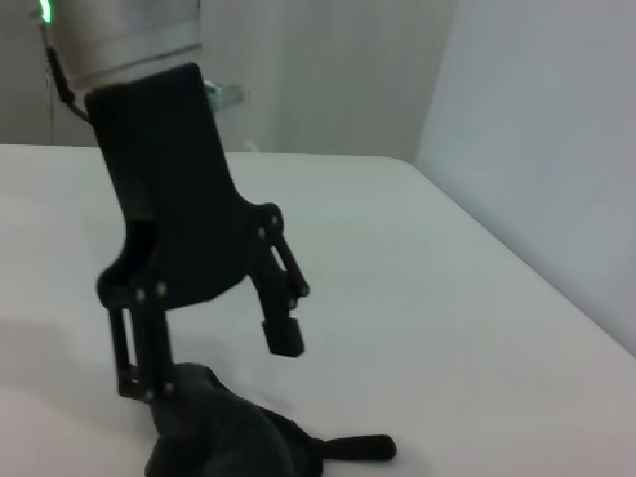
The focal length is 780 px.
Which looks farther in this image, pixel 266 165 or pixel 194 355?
pixel 266 165

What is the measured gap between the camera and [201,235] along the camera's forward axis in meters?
0.32

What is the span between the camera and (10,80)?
5.731 feet

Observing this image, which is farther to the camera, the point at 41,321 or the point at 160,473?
the point at 41,321

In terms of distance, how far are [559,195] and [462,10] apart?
0.25 m

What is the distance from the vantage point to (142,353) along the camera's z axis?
1.080ft

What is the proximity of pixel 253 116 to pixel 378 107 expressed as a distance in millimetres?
477

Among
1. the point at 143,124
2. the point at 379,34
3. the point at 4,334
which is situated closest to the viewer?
the point at 143,124

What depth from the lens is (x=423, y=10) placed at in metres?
1.06

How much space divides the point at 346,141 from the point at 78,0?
3.236ft

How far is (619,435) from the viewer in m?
0.50

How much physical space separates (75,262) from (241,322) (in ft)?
0.43

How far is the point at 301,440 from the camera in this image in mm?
417

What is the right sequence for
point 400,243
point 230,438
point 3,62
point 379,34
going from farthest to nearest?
point 3,62
point 379,34
point 400,243
point 230,438

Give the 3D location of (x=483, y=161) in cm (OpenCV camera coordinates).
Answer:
(16.4, -7.6, 78.0)

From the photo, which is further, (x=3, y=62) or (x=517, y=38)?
(x=3, y=62)

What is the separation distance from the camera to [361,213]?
0.73 metres

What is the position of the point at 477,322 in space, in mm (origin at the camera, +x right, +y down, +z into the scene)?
(120, 63, 593)

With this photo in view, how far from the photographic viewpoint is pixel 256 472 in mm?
357

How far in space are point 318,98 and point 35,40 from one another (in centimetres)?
75.1

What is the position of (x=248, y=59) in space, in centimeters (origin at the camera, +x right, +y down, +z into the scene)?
(-14.4, -36.9, 160.1)

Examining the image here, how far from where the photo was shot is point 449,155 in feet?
2.73

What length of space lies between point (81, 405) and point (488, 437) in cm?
23.6
